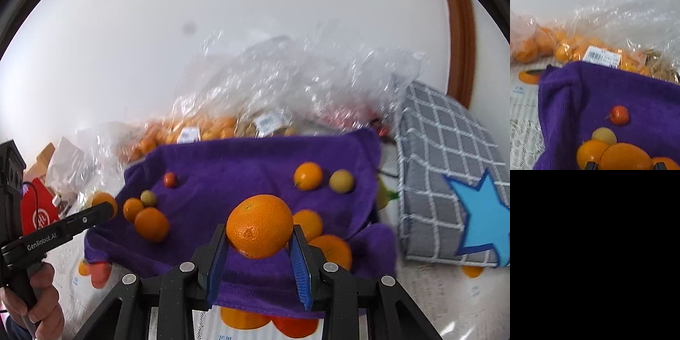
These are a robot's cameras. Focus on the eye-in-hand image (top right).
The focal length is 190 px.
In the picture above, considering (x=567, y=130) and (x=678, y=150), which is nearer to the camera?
(x=567, y=130)

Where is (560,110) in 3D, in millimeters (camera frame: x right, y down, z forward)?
(-33, 24, 178)

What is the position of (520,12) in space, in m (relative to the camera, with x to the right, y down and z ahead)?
(-0.154, -0.149, 0.345)

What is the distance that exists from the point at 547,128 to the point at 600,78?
111mm

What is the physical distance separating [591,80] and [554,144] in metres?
0.125

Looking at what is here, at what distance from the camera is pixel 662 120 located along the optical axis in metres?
0.246

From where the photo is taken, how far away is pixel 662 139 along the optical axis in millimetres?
216

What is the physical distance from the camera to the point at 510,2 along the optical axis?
1.083ft

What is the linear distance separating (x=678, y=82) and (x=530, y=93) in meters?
0.239

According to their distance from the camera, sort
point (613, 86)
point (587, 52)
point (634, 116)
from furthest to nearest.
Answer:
point (587, 52)
point (613, 86)
point (634, 116)

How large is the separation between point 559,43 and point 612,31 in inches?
3.77

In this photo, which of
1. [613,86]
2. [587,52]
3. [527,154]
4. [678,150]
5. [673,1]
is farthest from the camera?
[673,1]

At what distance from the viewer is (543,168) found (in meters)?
0.125

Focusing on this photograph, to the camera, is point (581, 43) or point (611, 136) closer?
point (611, 136)

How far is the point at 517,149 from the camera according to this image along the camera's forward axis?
0.557 feet

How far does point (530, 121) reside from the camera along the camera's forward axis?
0.661ft

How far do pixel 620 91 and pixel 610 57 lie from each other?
0.069 metres

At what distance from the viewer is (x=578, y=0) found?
336 mm

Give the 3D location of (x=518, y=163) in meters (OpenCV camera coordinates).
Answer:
(-0.074, 0.069, 0.158)

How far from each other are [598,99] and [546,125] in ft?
0.293

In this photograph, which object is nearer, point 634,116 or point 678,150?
point 678,150

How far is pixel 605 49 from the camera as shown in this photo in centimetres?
31.6

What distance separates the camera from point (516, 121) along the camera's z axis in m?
0.198
